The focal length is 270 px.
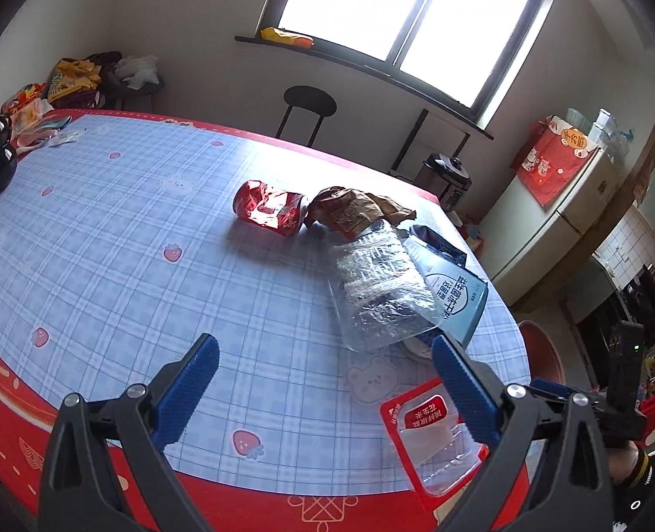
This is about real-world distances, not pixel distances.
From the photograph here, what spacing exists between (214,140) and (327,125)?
95.8 cm

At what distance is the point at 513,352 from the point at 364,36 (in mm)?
1524

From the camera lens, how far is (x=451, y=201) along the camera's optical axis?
49.03 inches

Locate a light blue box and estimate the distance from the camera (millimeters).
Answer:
(458, 296), 301 millimeters

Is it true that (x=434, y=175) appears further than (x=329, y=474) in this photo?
Yes

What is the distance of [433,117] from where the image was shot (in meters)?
1.265

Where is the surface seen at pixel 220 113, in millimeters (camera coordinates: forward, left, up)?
(1142, 559, 795)

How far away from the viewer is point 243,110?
1.154m

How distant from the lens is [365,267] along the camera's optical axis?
0.308m

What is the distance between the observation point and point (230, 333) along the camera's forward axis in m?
0.258

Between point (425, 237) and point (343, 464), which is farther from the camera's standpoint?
point (425, 237)

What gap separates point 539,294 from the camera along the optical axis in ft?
5.332

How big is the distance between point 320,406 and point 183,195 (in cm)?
35.4

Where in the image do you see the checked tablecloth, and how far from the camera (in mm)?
(110, 253), 253 mm

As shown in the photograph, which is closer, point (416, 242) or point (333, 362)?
point (333, 362)

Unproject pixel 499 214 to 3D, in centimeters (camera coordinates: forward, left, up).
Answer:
(153.7, -119.1, 35.6)

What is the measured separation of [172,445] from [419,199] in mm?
668

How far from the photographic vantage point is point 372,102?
1.199 metres

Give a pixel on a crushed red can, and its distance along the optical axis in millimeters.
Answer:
(269, 207), 360 millimeters

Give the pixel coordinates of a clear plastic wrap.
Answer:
(376, 283)

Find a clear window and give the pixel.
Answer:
[430,434]

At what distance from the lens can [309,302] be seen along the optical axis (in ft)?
1.047

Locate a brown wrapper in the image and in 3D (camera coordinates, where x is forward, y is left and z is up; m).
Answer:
[352,208], at (0.355, -0.033, 0.079)
